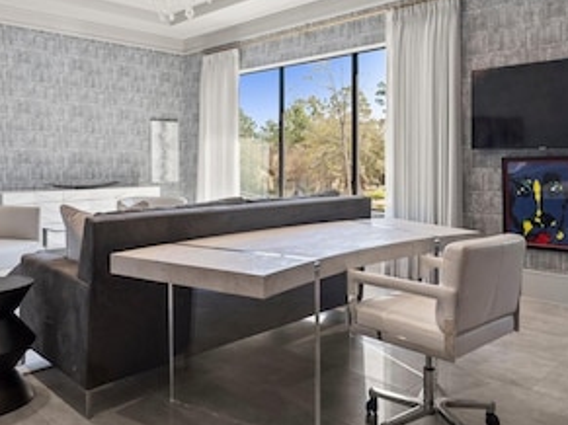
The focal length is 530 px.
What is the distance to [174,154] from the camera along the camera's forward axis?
768 centimetres

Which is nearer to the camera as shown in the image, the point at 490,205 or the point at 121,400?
the point at 121,400

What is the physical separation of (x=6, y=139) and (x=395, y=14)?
4486 millimetres

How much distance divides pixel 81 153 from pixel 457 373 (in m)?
5.42

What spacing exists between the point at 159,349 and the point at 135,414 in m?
0.32

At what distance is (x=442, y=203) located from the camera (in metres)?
4.79

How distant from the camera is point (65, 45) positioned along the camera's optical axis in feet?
21.3

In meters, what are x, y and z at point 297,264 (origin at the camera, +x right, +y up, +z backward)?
(0.06, -0.19, -2.13)

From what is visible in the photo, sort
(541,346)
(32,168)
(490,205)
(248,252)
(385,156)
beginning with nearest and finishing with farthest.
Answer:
(248,252), (541,346), (490,205), (385,156), (32,168)

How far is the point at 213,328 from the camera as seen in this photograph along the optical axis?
3080mm

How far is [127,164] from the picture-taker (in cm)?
724

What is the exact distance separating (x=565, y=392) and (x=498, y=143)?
226cm

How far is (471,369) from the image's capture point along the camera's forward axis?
301 centimetres

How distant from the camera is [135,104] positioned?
7229 mm

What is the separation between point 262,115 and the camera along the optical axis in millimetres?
6887

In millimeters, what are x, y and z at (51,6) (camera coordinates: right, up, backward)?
(-2637, 2379, -6044)

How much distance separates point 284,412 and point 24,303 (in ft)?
5.28

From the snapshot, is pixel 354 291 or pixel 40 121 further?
pixel 40 121

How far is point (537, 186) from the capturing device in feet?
13.8

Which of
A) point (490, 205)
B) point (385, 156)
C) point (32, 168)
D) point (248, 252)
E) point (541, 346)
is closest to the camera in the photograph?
point (248, 252)

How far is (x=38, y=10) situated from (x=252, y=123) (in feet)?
9.31

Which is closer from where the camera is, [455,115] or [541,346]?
[541,346]

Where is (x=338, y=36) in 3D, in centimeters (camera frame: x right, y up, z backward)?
(62, 198, -573)
